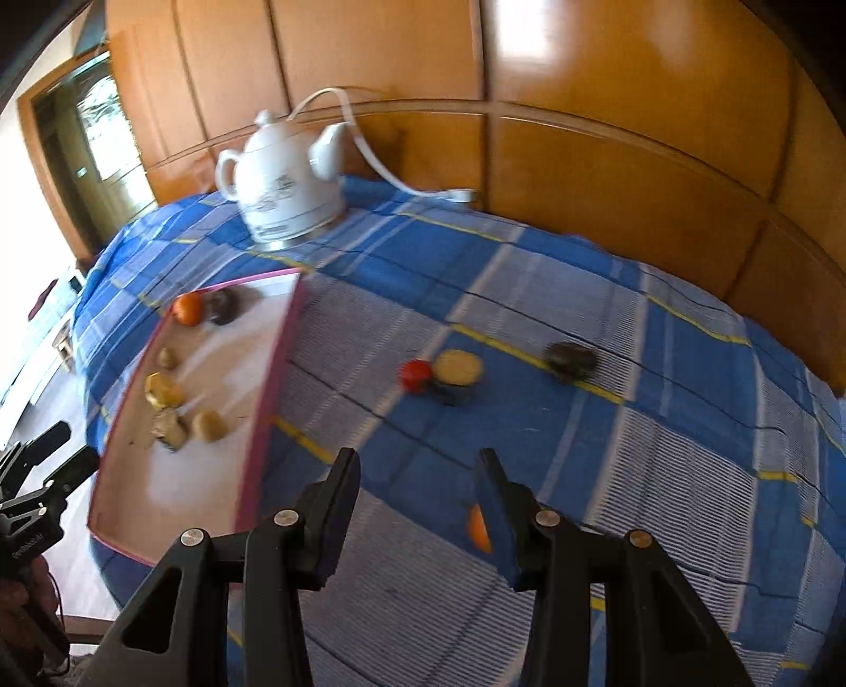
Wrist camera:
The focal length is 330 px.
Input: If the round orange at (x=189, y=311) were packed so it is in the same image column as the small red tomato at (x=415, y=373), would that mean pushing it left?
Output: no
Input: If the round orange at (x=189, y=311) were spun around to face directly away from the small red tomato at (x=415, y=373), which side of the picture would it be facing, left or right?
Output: left
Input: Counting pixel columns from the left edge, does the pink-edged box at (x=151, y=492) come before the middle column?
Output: yes
